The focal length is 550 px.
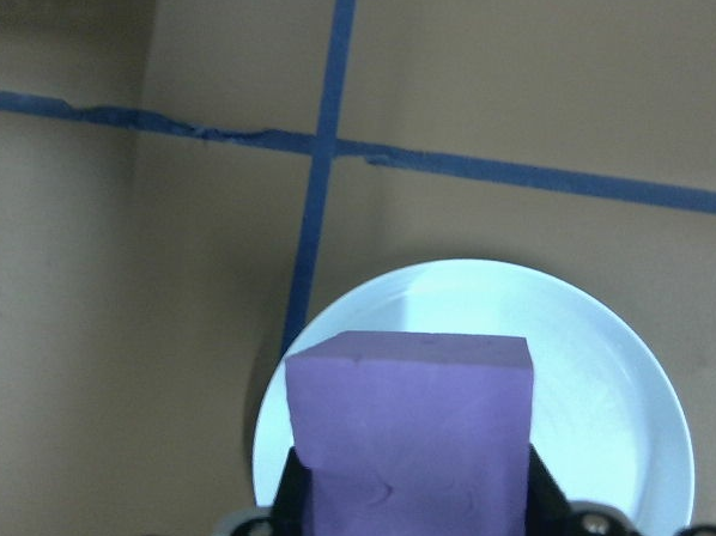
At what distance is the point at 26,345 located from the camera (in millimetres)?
292

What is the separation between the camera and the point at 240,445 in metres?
0.275

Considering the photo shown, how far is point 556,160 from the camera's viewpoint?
0.816 ft

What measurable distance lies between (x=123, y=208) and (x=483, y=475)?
0.227 metres

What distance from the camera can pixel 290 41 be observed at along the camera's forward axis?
0.876 ft

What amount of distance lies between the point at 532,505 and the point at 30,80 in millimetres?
304

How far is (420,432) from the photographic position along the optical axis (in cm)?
12.7

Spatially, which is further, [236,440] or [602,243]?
[236,440]

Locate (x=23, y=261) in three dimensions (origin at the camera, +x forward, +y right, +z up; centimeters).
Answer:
(29.1, -17.4, 0.3)

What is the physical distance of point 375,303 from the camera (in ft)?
0.840

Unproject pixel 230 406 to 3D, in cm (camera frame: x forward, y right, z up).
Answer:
(27.5, -6.3, -6.8)

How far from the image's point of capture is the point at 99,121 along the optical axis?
0.283 m

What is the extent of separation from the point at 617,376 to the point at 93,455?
25.9 centimetres

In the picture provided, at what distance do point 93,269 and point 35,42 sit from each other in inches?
4.76

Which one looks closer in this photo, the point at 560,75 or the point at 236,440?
the point at 560,75

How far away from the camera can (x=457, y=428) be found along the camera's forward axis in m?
0.125

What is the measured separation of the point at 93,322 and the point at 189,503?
10.4 cm

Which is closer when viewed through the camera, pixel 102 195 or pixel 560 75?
pixel 560 75

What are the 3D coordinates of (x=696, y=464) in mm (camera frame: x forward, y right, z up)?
(243, 151, -88)

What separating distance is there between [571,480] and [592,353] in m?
0.059

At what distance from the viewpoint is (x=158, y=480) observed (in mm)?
282
